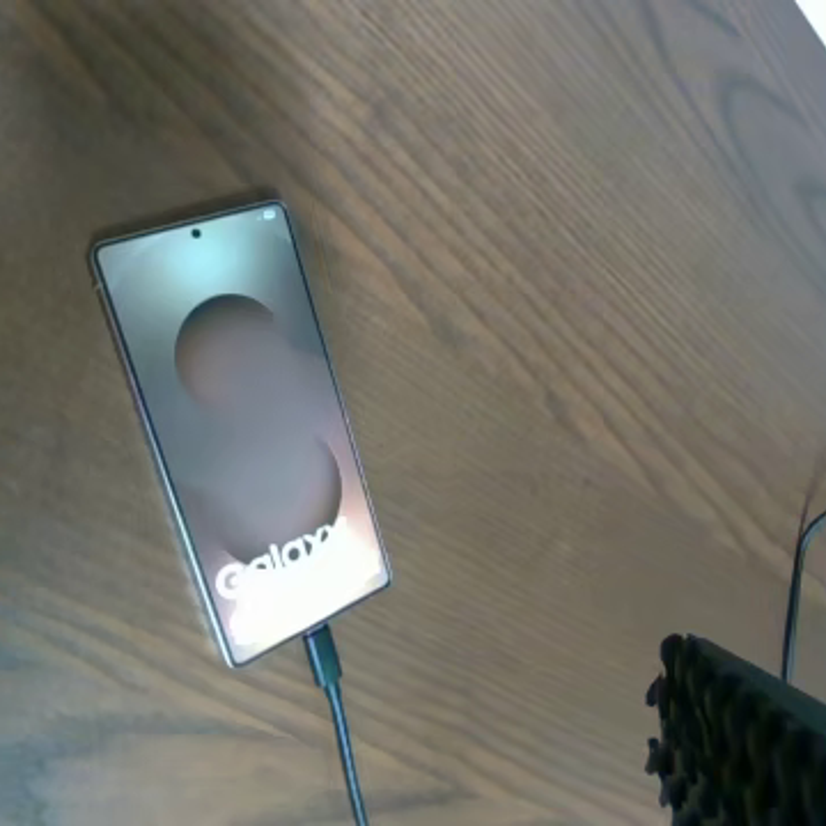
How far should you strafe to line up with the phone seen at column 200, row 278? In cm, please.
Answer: left 4.1 cm
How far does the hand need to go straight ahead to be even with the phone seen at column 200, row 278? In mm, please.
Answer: ~190 mm
